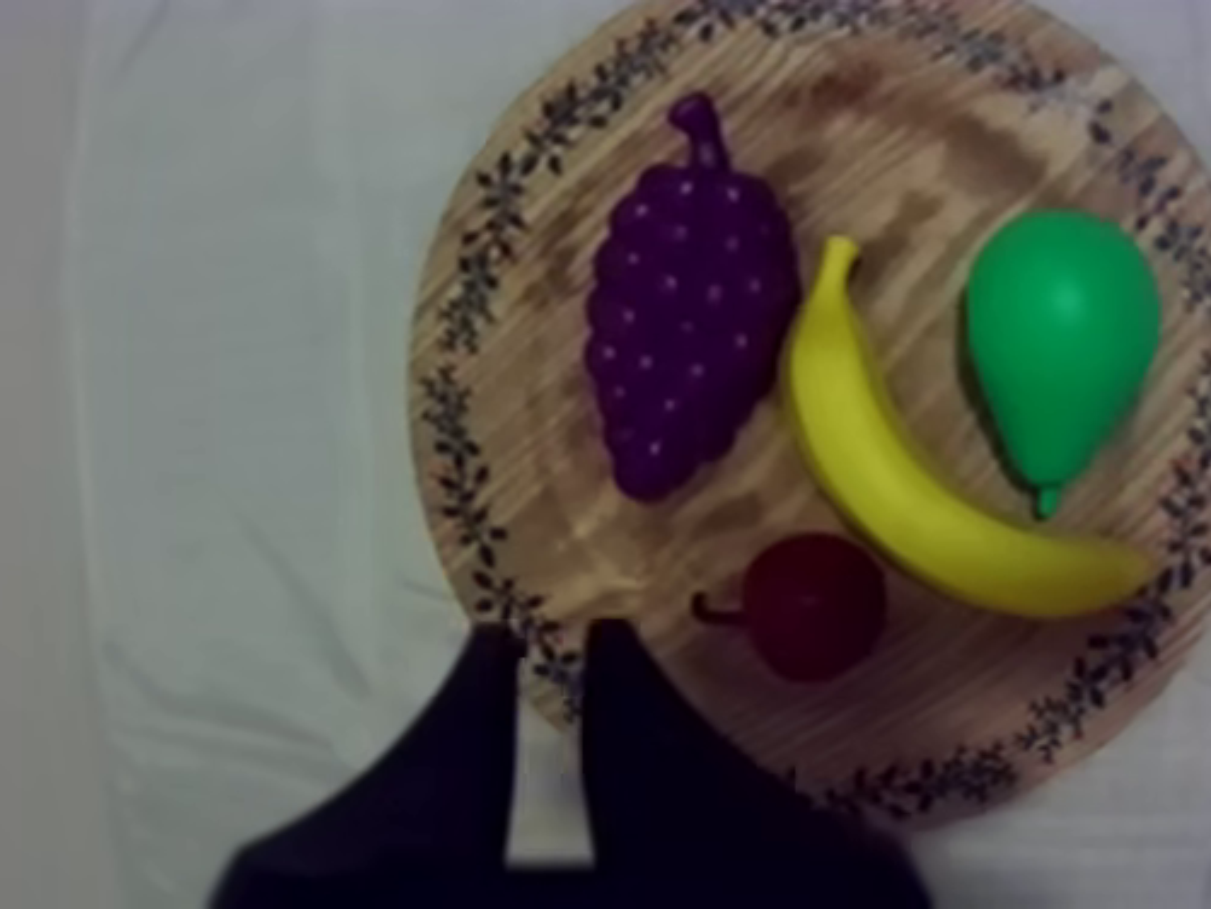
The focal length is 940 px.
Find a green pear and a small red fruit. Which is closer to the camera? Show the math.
Green pear: at (1057, 327), depth ≈ 23.2 cm
Small red fruit: at (815, 605), depth ≈ 28.8 cm
Depths: 23.2 < 28.8
Closer: green pear
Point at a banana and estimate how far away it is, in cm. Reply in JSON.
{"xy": [897, 472], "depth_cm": 28.0}
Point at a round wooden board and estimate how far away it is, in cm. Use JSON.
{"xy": [922, 148], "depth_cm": 29.8}
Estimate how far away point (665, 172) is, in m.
0.296
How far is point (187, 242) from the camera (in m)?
0.456
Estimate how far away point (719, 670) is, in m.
0.343
